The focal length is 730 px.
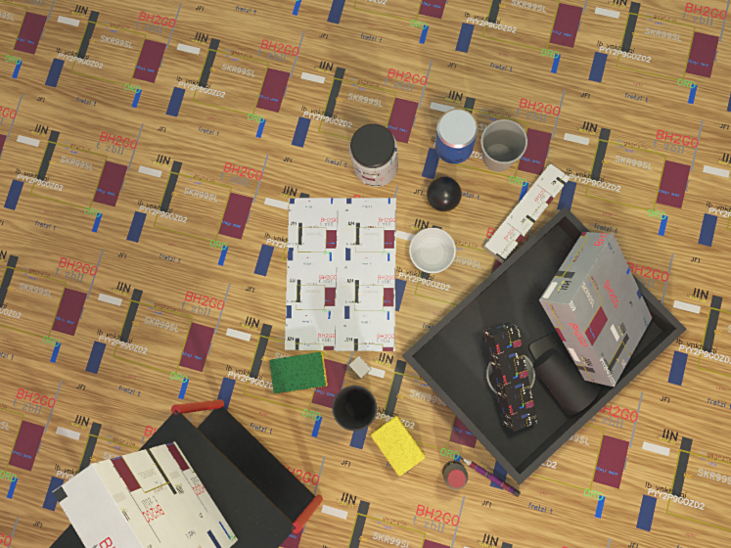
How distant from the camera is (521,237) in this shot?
1.363m

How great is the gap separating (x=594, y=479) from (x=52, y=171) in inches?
47.58

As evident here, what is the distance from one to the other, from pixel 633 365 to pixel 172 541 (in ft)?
2.738

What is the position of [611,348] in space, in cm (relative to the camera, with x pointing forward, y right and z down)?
(122.5, 41.1, 12.5)

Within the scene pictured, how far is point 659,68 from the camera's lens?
1426 millimetres

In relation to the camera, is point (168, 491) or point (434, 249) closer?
point (168, 491)

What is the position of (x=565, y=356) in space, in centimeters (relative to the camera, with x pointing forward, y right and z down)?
(134.9, 36.8, 15.2)

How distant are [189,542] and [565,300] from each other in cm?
65.0

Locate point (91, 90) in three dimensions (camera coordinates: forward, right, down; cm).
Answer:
(149.8, -56.2, -37.6)

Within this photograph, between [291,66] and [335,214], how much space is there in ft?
1.055

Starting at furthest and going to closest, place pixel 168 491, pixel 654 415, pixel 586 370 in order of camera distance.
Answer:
1. pixel 654 415
2. pixel 586 370
3. pixel 168 491

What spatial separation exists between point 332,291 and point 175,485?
513 millimetres

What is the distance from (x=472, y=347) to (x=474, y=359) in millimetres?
22

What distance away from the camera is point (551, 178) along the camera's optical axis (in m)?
1.375

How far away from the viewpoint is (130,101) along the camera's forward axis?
4.884 feet

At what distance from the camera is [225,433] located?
1.373 m

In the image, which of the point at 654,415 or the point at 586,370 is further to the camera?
the point at 654,415

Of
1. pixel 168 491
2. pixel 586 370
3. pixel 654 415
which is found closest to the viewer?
pixel 168 491

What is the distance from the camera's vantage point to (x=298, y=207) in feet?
4.704

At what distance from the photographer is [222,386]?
4.575 ft

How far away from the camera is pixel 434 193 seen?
53.46 inches

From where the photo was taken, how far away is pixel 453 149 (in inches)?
52.40
